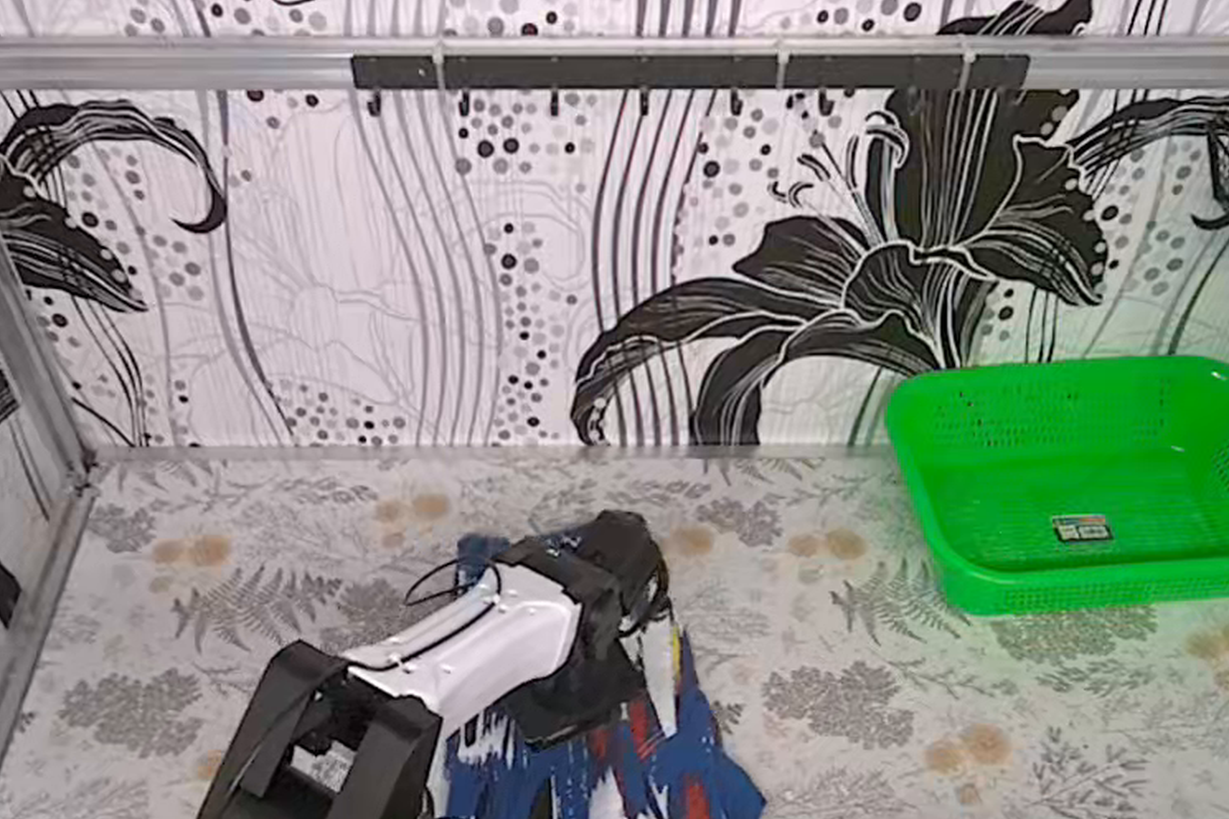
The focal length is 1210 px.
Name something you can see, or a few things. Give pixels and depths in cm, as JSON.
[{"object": "green plastic basket", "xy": [1025, 497], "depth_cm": 118.5}]
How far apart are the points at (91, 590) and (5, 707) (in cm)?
12.9
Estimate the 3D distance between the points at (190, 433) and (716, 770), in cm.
66.5
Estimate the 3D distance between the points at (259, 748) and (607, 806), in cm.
40.4
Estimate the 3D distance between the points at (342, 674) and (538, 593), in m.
0.165
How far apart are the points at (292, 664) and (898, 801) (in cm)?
57.2
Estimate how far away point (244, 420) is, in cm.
124.1
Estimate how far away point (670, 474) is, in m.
1.232
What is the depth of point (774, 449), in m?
1.279
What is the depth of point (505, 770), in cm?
98.5
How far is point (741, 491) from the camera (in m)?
1.208
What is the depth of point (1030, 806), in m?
0.987
